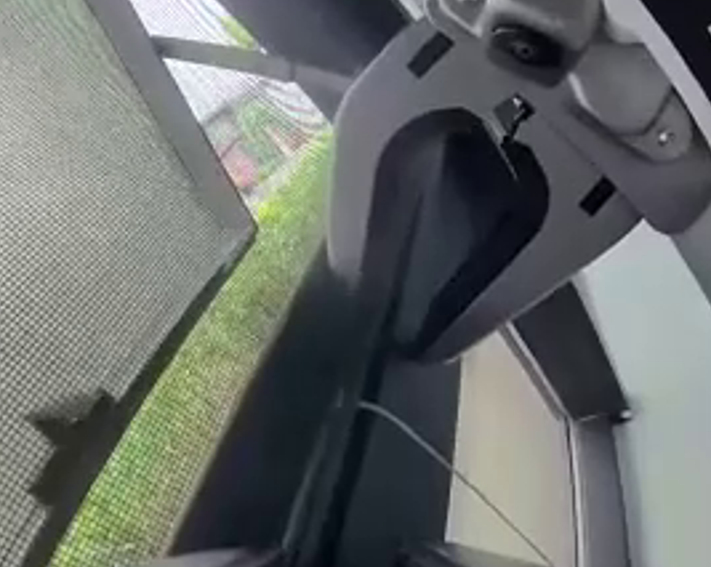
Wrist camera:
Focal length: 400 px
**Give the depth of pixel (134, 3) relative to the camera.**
about 45.9 cm

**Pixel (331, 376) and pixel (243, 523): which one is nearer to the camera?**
pixel (243, 523)

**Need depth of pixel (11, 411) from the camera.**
about 27.3 cm

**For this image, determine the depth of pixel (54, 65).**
about 37.9 cm

